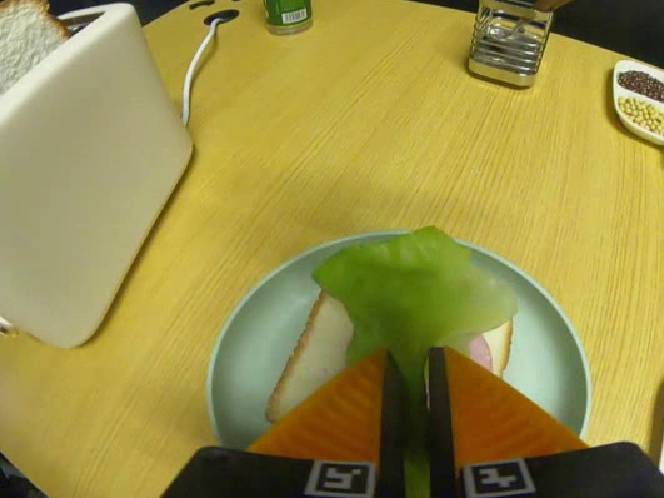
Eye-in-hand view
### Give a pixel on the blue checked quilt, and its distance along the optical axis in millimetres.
I can't find the blue checked quilt in this picture.

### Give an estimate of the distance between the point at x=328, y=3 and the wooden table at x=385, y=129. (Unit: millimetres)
It's about 362 millimetres.

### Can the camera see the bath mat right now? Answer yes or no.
no

